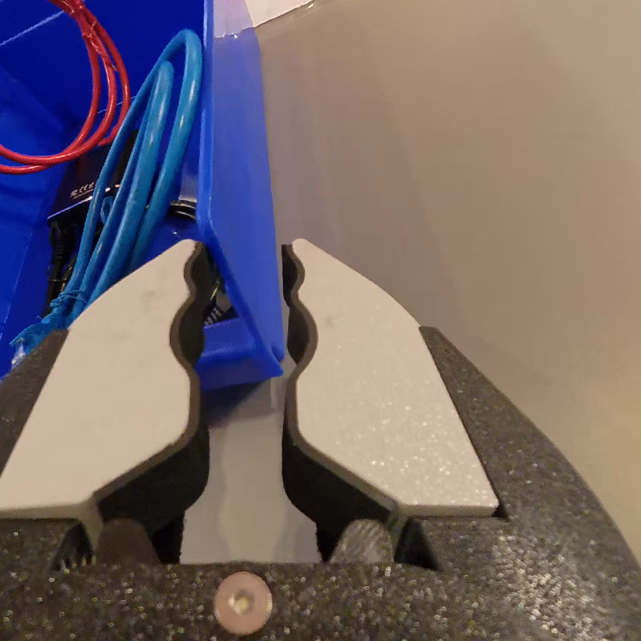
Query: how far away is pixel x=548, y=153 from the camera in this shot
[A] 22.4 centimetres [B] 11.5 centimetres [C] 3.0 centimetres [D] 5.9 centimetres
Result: A
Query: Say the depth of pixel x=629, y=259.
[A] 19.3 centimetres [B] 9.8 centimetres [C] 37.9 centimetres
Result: A
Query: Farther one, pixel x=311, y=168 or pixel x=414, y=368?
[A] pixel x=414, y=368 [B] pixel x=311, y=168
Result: B
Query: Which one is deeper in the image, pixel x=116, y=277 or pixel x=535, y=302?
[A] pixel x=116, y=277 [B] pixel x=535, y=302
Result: B
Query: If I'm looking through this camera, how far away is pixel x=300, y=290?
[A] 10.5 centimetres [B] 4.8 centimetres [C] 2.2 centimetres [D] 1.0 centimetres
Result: A
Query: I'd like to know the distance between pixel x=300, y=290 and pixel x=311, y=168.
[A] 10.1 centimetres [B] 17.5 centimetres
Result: B
